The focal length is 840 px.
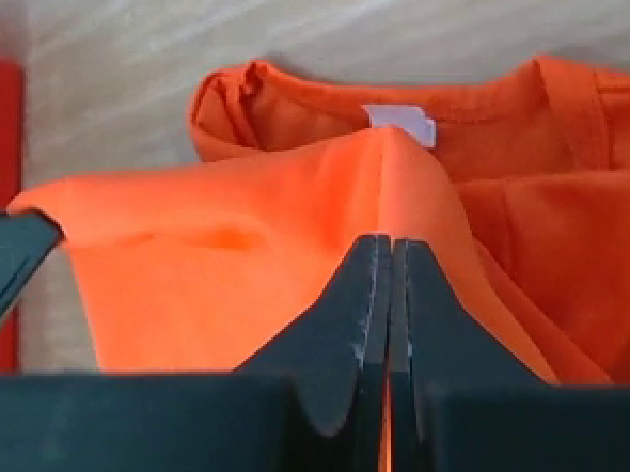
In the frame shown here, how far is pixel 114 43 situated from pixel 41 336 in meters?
0.184

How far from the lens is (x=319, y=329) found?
0.103m

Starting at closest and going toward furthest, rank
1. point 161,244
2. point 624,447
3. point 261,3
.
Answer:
point 624,447
point 161,244
point 261,3

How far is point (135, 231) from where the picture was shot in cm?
27.5

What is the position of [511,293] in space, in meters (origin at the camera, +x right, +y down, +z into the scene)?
(0.053, 0.015, 0.223)

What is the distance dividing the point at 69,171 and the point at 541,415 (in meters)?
0.455

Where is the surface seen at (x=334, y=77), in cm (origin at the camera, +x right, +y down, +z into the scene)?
(0.8, -6.0, 31.5)

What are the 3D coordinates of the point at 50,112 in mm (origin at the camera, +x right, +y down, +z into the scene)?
(-145, -69, 474)

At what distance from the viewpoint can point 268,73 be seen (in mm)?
327

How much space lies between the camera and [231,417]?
0.119 ft

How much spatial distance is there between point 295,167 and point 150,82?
19.4 centimetres

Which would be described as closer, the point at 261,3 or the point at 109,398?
the point at 109,398

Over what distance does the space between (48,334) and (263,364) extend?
435 mm

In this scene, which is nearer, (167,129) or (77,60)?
(167,129)

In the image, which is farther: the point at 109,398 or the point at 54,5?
the point at 54,5

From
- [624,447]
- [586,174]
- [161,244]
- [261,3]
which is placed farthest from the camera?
[261,3]

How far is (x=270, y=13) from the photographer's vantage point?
33.7 centimetres

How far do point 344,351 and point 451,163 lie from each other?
7.10 inches

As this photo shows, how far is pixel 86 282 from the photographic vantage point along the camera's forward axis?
0.302 metres

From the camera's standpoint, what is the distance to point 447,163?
268 mm

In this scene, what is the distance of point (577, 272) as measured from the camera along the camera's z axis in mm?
230

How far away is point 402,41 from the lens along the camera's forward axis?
0.289 m
